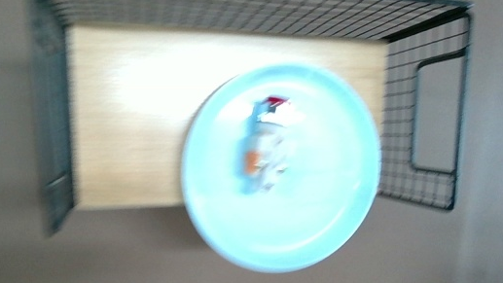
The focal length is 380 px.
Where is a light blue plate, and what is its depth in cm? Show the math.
Location: (283, 229)
Edge pixels: (281, 64), (281, 271)
Span in pixels = 271 - 64 = 207 px
Actual span ≈ 18.2 cm
Depth = focal length · actual span / span in pixels = 380 · 18.2 / 207 = 33.4 cm
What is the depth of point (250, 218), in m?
0.35
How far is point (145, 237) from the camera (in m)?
0.50
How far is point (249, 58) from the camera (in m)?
0.33
